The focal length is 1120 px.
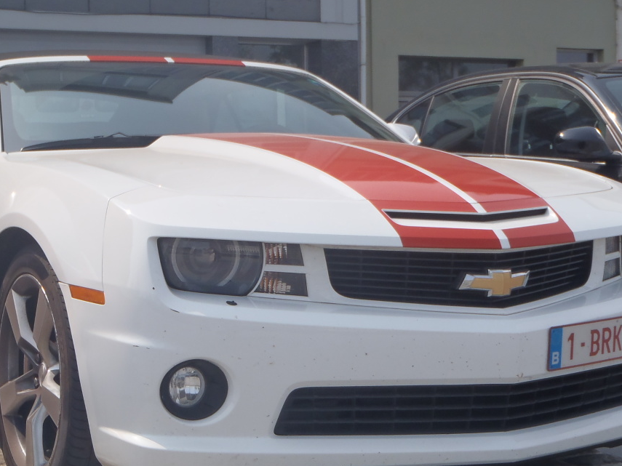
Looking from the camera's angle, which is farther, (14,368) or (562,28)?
(562,28)

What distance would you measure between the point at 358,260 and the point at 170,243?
48 cm

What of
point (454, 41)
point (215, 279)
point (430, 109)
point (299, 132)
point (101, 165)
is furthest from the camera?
point (454, 41)

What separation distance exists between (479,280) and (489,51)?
587 inches

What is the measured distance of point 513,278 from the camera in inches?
119

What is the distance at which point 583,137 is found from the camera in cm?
520

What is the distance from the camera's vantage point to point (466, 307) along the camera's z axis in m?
2.98

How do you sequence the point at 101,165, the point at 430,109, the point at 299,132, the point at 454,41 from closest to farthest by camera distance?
1. the point at 101,165
2. the point at 299,132
3. the point at 430,109
4. the point at 454,41

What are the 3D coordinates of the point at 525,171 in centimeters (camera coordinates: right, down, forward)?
(73, -21, 383)

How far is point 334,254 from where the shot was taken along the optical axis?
2.88m

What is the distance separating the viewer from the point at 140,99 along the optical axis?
4179 mm

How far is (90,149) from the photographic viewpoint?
3.80 m

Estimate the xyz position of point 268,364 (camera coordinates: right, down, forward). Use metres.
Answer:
(-0.11, 0.33, 2.78)

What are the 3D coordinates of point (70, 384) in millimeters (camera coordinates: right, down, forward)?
(-640, 402, 2959)

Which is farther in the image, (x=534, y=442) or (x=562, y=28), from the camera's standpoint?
(x=562, y=28)

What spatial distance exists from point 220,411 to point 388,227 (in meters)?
0.64

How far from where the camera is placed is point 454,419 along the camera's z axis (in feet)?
9.86

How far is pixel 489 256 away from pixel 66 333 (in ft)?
3.78

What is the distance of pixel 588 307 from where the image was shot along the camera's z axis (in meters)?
3.17

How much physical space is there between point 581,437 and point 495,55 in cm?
1482

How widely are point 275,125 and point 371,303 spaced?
153 centimetres

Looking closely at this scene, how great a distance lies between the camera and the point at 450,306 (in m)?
2.97
